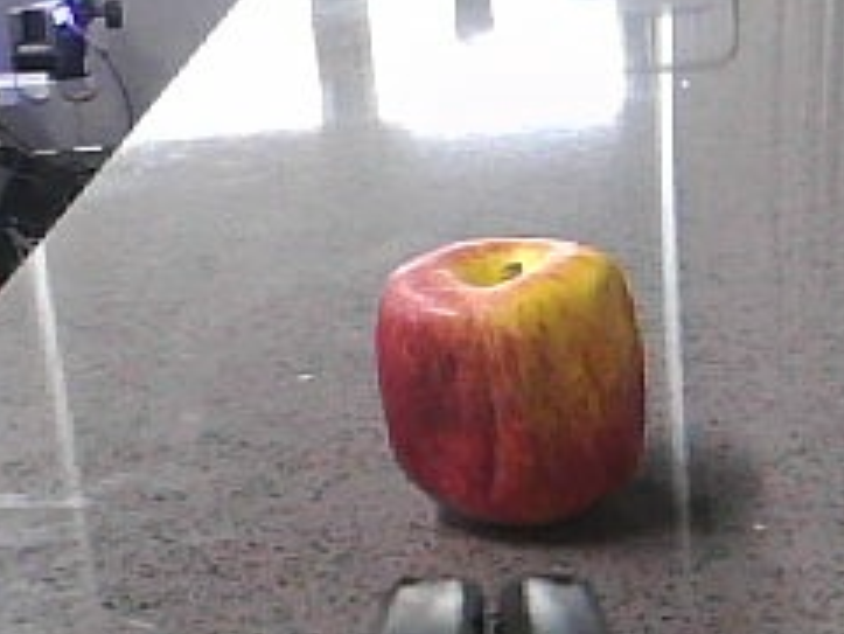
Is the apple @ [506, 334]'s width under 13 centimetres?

yes

